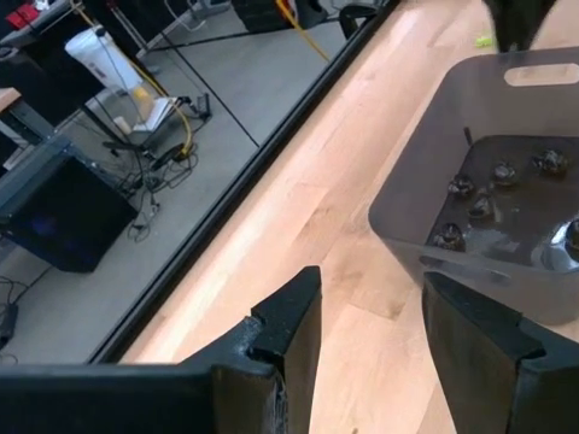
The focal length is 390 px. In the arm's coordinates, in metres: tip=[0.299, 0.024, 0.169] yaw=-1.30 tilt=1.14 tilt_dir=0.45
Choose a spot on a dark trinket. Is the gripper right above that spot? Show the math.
Dark trinket: at (550, 162)
Going straight down, the gripper lands: below the image
Offset right in the image ≈ 0.120 m
Offset up in the image ≈ 0.190 m
Image right, in the arm's axes = (cos(yaw), sin(yaw)) = (cos(-1.30), sin(-1.30)) = (0.267, -0.964)
Image up, in the arm's axes = (-sin(yaw), cos(yaw)) = (0.964, 0.267)
Move = offset right × image right + offset up × image up = 0.120 × (0.267, -0.964) + 0.190 × (0.964, 0.267) = (0.215, -0.065) m
New position = tip + move = (0.299, 0.024) + (0.215, -0.065) = (0.514, -0.041) m
Distance to move = √(0.215² + (-0.065)²) = 0.225 m
Lined up (within 0.02 m)? 0.225 ≥ 0.02, so no
